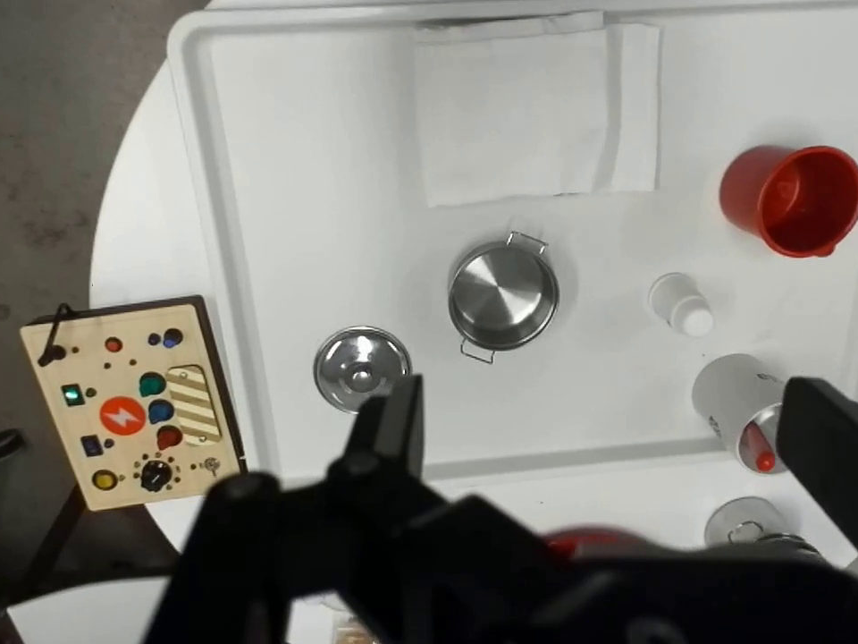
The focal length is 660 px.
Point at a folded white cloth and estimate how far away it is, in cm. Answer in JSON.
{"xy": [519, 113], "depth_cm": 55.4}
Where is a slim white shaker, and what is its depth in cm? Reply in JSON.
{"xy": [679, 305], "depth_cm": 57.9}
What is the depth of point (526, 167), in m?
0.573
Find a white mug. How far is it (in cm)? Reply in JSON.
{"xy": [730, 394], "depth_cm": 60.4}
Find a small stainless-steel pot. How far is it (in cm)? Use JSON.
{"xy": [503, 294], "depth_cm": 61.4}
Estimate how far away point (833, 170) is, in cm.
52.7
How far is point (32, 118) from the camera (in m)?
1.183
